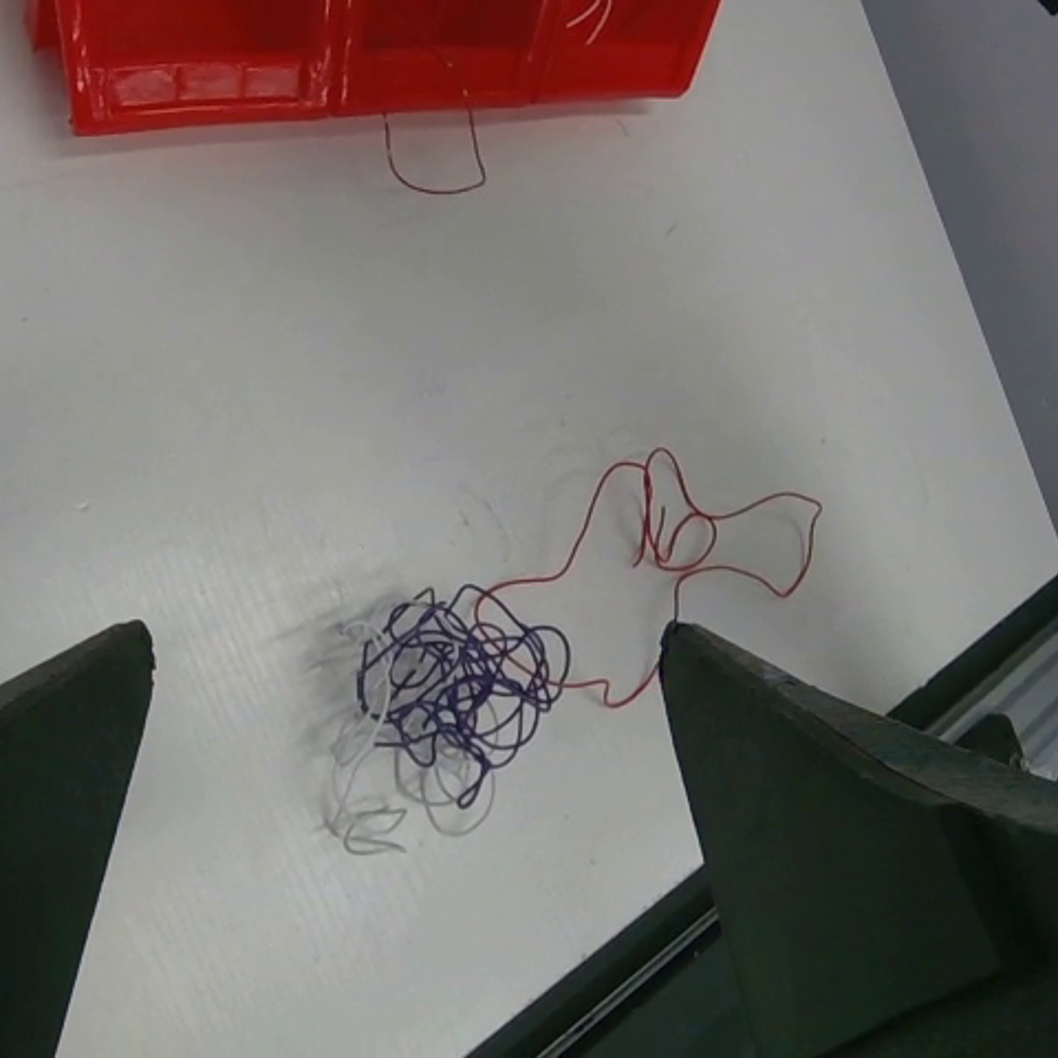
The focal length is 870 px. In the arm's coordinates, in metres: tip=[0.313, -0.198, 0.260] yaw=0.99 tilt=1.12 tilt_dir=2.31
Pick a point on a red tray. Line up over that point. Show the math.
Red tray: pixel (150, 65)
Going straight down, the gripper lands at: (145, 671)
Offset right in the picture ≈ -0.021 m
Offset up in the picture ≈ 0.246 m
Picture right, in the arm's axes = (cos(yaw), sin(yaw)) = (cos(0.99), sin(0.99)) = (0.549, 0.836)
Picture up, in the arm's axes = (-sin(yaw), cos(yaw)) = (-0.836, 0.549)
Move = offset right × picture right + offset up × picture up = -0.021 × (0.549, 0.836) + 0.246 × (-0.836, 0.549) = (-0.217, 0.117) m
Goal = tip + move = (0.313, -0.198) + (-0.217, 0.117) = (0.096, -0.081) m
Length of the move = √((-0.217)² + 0.117²) = 0.247 m
Lined up before the move (within 0.02 m)? 0.247 ≥ 0.02, so no
